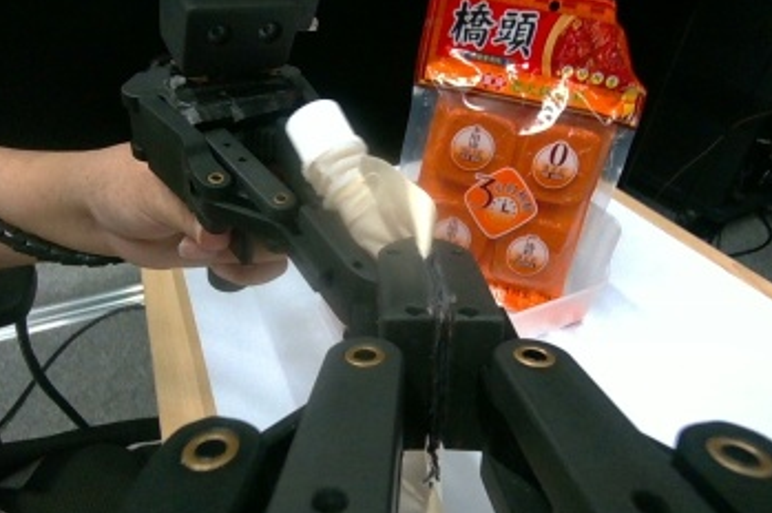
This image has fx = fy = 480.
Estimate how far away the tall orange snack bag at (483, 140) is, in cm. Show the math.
Actual size ≈ 17.7 cm
Edge pixels: (407, 129), (622, 162)
Size in pixels = √((622 − 407)² + (162 − 129)²) = 218 px
Depth = focal length × actual size / size in pixels = 480 × 17.7 / 218 = 39.0 cm
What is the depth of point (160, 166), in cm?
17.9
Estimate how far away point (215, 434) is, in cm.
5.8
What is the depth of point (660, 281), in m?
0.47
